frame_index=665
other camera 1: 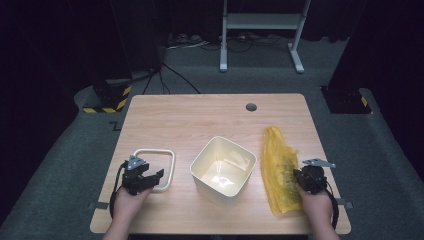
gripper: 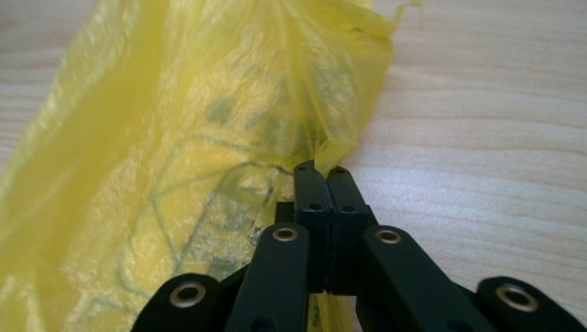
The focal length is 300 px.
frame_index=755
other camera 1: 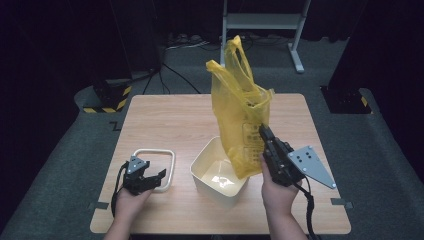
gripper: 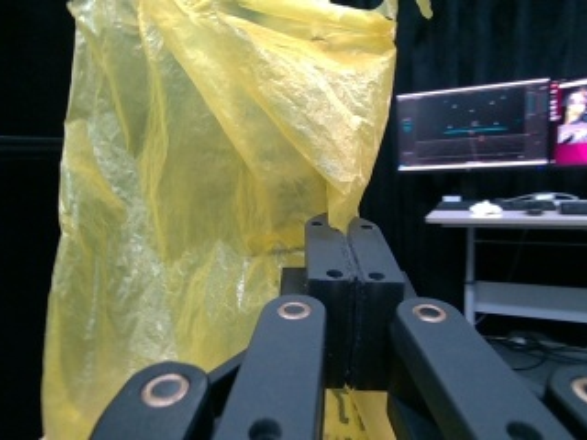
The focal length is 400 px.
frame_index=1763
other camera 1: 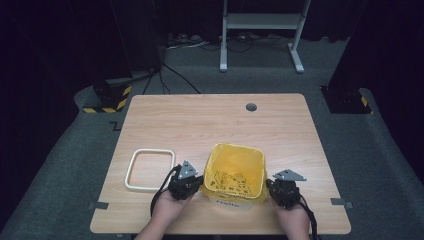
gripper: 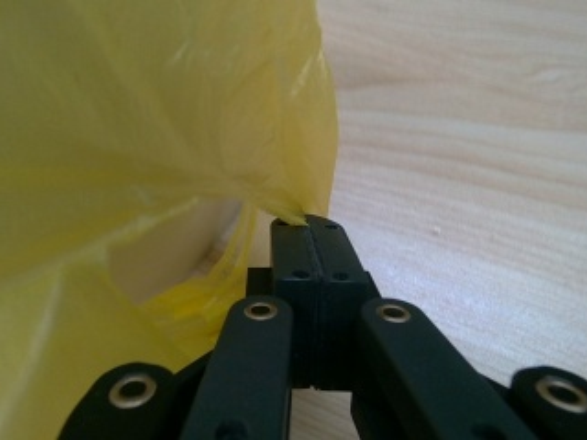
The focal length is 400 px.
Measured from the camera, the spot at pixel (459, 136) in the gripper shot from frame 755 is 67 inches away.
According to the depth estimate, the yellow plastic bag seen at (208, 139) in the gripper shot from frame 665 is 4 inches from the camera.
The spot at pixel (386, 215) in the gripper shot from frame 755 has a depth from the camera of 82 inches.
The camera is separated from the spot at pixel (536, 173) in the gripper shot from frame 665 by 5 inches.
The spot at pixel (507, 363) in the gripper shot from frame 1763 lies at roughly 5 inches from the camera.
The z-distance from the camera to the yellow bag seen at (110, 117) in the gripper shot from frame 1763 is 6 inches.
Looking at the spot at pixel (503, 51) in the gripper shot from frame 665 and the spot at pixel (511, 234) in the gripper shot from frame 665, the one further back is the spot at pixel (503, 51) in the gripper shot from frame 665.
